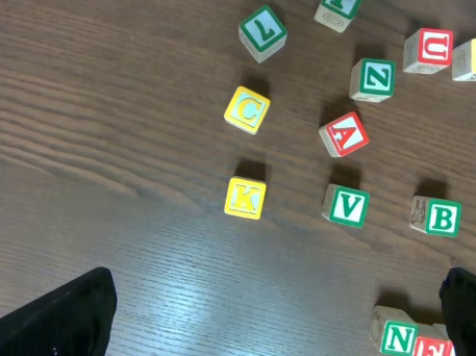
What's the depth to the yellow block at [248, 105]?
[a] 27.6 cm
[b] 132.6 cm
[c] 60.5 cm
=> a
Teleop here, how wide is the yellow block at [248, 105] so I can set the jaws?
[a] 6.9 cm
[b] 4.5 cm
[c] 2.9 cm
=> c
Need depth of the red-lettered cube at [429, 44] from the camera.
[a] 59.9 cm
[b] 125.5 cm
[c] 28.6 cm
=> c
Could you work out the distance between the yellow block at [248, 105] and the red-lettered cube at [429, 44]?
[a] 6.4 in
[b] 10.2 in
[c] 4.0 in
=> a
